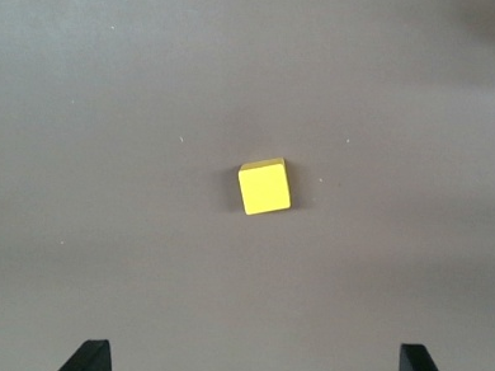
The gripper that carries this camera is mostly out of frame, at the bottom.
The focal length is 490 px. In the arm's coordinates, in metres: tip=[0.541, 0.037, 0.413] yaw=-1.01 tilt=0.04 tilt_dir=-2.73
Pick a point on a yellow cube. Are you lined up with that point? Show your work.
Yellow cube: at (264, 184)
Where the gripper would land: (281, 178)
Gap right in the picture ≈ -0.018 m
Gap up in the picture ≈ -0.006 m
Picture right, in the arm's axes = (cos(yaw), sin(yaw)) = (cos(-1.01), sin(-1.01)) = (0.532, -0.847)
Picture up, in the arm's axes = (-sin(yaw), cos(yaw)) = (0.847, 0.532)
Move = gap right × picture right + gap up × picture up = -0.018 × (0.532, -0.847) + (-0.006) × (0.847, 0.532) = (-0.015, 0.012) m
Target = tip + move = (0.541, 0.037) + (-0.015, 0.012) = (0.526, 0.049) m
Length of the move = √((-0.015)² + 0.012²) = 0.019 m
Lined up (within 0.02 m)? 0.019 < 0.02, so yes
